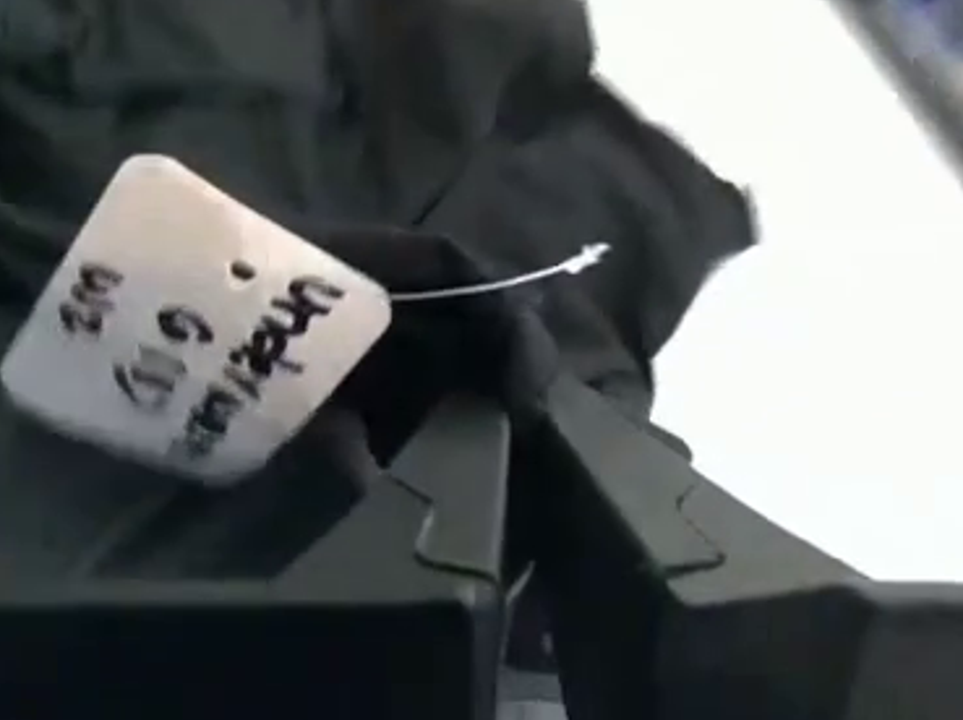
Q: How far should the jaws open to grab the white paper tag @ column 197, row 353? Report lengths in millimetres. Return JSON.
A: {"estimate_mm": 40}
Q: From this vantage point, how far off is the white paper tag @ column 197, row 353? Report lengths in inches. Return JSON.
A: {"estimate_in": 4.7}
